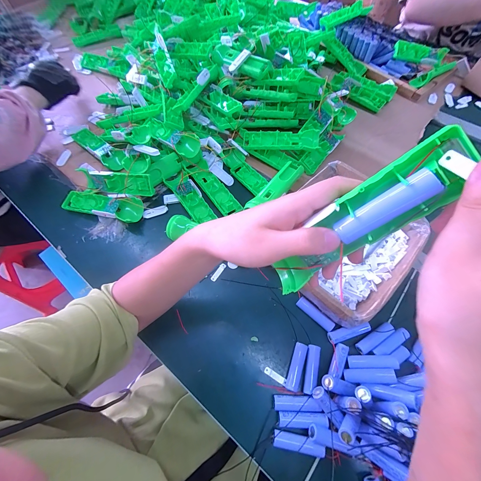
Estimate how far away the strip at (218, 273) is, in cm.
42.9
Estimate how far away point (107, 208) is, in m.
0.46
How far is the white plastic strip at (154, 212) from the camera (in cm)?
48.5
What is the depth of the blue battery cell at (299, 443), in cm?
31.3
